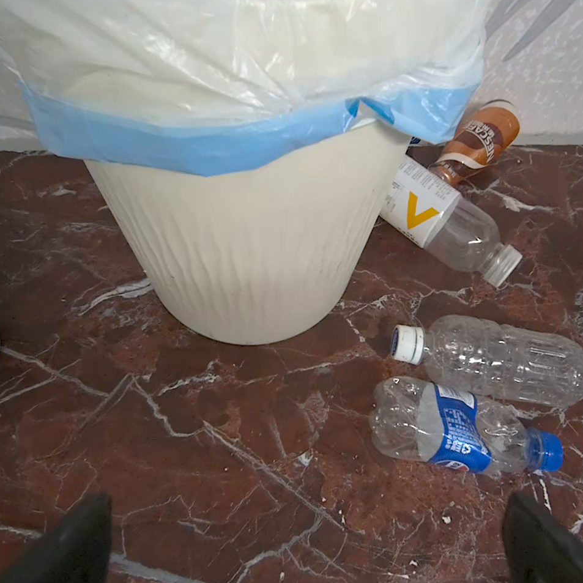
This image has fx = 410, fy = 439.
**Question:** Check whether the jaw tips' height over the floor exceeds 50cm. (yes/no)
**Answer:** No.

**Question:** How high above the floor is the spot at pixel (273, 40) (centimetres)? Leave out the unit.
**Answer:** 28.9

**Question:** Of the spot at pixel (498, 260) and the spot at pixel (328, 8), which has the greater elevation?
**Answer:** spot at pixel (328, 8)

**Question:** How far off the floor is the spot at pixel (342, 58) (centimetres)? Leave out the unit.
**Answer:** 28.1

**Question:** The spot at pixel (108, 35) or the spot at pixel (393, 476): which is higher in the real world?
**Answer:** spot at pixel (108, 35)

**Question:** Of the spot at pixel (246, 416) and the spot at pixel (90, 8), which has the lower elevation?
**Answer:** spot at pixel (246, 416)

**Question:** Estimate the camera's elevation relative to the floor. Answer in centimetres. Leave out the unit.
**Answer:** 36.9

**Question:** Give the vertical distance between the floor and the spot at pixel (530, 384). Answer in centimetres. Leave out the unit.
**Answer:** 4.7

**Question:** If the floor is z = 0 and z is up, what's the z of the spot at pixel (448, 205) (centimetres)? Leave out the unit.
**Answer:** 6.7

